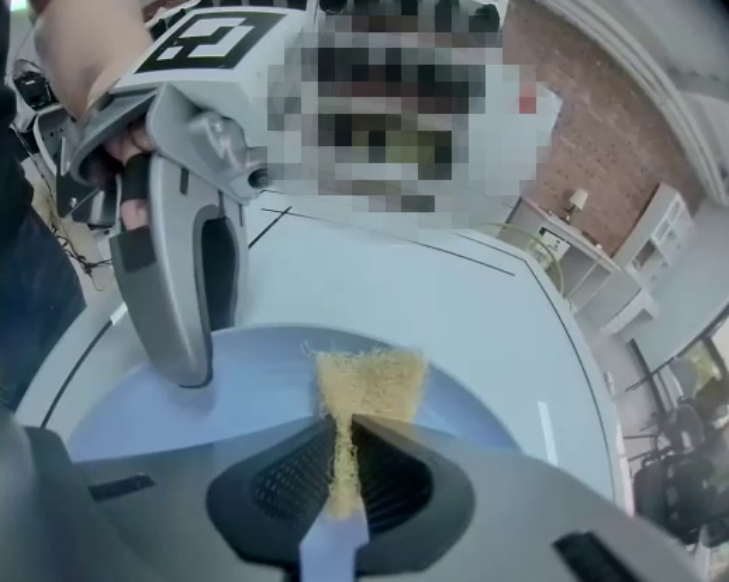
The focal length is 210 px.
Q1. Report the depth value at the yellow sponge. Tell me briefly.
A1. Estimated at 11.4 cm.

Q2. Where along the depth axis is the surface at column 390, row 388, counting from the camera? Tell me briefly.
A2. Roughly 11.3 cm.

Q3. Not the pixel distance, the real one: how far is the surface at column 294, row 305 from the surface at column 211, row 304? Tell me briefly.
A3. About 6.8 cm, straight-line.

